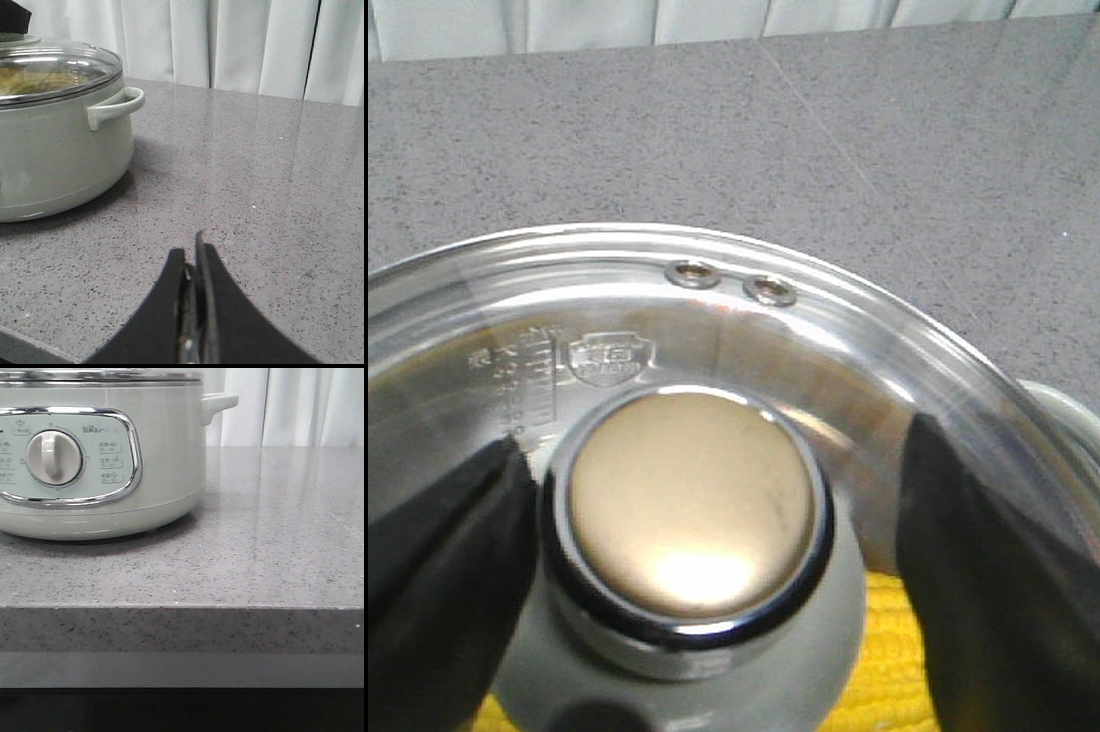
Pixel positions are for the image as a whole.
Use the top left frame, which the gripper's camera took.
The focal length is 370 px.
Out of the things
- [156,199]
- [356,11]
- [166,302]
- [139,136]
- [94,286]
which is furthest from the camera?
[356,11]

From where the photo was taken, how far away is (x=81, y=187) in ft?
1.281

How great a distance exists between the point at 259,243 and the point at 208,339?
0.311m

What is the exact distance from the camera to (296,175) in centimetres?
48.8

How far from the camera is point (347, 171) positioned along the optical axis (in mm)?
497

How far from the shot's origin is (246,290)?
0.322m

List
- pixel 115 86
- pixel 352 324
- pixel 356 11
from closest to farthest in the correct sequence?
pixel 352 324
pixel 115 86
pixel 356 11

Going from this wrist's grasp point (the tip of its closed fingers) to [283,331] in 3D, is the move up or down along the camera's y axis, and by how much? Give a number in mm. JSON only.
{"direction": "down", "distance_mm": 85}

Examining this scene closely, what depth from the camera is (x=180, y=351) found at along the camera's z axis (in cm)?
6.5

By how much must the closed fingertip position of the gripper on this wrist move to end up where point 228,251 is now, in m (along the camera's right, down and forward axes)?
(0.041, 0.038, 0.246)

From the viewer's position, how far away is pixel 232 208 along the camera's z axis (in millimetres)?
423

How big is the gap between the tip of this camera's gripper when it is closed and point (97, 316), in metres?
0.212

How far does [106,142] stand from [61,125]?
0.185 ft

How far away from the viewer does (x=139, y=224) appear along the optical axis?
0.400 m

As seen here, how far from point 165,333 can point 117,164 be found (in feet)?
1.191

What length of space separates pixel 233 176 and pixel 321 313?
0.220 meters

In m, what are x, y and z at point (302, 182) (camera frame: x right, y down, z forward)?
(0.152, 0.000, 0.473)

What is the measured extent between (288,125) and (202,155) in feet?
0.599

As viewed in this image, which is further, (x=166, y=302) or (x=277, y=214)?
(x=277, y=214)

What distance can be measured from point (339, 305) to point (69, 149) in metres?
0.278

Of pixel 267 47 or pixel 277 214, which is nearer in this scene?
pixel 277 214

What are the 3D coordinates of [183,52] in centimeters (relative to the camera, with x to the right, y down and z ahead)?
(0.2, -27.6, 78.9)

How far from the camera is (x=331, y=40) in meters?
0.667

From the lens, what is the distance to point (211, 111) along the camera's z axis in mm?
685

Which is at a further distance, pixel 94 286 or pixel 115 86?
pixel 115 86

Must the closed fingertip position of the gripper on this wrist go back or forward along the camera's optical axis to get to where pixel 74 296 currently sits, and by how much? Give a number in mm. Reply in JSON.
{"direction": "forward", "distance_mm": 201}

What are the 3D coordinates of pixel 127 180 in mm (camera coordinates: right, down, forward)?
(-71, -2, 480)
